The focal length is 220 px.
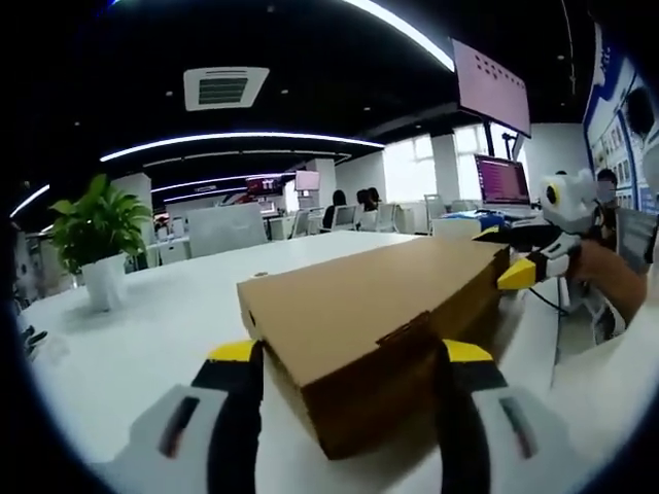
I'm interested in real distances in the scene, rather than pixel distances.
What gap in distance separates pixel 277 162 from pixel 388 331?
21.000 feet

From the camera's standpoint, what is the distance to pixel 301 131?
3.969 m

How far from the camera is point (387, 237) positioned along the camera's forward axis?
966 millimetres

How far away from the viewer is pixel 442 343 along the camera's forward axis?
0.376 feet

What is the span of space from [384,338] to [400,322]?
1.5cm

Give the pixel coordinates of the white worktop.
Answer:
(154, 329)

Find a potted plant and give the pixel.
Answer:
(95, 232)

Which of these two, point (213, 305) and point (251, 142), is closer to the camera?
point (213, 305)

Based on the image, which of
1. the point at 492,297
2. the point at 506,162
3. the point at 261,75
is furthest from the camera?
the point at 261,75

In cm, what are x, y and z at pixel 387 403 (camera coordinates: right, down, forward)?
(2.4, 8.9, 10.0)

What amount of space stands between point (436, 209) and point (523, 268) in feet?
9.380

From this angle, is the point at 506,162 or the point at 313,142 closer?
the point at 506,162

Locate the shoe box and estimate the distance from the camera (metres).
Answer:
[381,309], 0.123 metres

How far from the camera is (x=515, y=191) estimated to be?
75.4 cm

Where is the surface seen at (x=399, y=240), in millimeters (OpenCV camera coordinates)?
(220, -38, 874)

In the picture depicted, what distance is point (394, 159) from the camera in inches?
207.91

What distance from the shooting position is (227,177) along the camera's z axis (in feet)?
16.966

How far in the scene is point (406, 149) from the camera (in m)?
4.993

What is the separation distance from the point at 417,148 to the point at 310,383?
5.646 metres

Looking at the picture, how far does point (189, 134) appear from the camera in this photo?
2.582m
